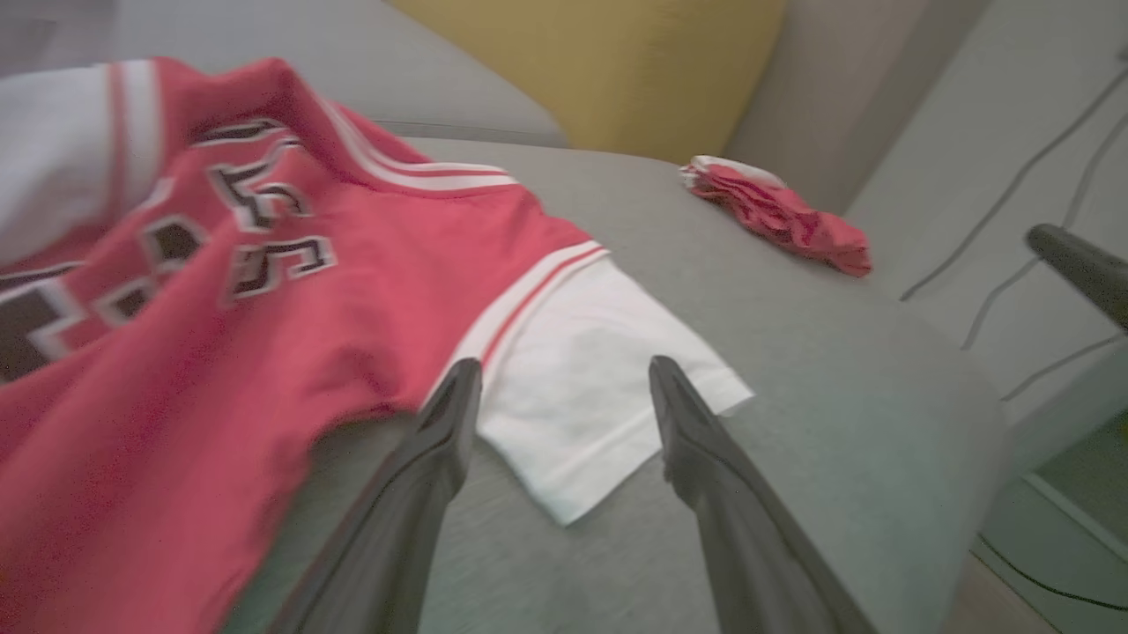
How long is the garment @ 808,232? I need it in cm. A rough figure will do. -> 21 centimetres
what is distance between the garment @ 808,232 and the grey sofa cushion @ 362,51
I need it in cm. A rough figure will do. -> 58 centimetres
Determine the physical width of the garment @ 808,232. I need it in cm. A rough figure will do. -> 5 centimetres
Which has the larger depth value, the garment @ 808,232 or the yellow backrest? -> the yellow backrest
